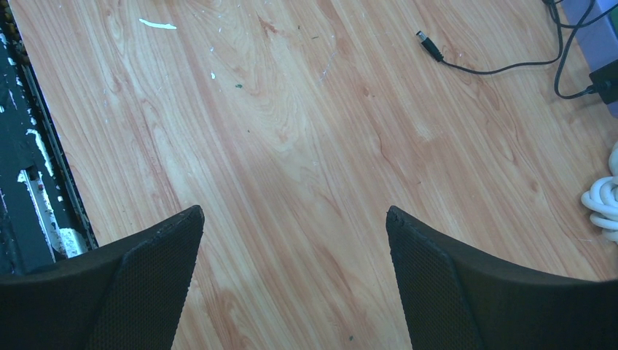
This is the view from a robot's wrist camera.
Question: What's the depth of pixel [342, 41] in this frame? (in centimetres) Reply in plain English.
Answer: Pixel [342, 41] sits about 30.2 cm away.

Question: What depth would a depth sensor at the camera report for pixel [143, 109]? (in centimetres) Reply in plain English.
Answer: Estimated at 27.0 cm.

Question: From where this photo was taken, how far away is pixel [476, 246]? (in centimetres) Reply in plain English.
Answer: 27.8 cm from the camera.

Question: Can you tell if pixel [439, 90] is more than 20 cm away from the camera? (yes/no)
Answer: yes

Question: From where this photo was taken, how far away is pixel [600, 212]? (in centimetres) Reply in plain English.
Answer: It's roughly 27.4 cm from the lens.

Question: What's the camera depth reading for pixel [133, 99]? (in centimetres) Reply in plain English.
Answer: About 27.1 cm.

